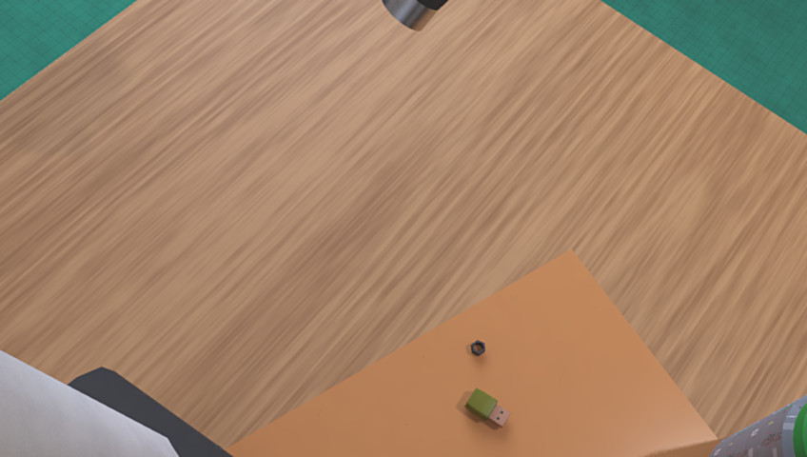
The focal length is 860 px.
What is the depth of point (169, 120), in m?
0.700
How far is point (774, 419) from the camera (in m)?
0.540
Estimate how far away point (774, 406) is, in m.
0.649
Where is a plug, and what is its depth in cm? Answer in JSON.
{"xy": [486, 407], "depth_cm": 61.0}
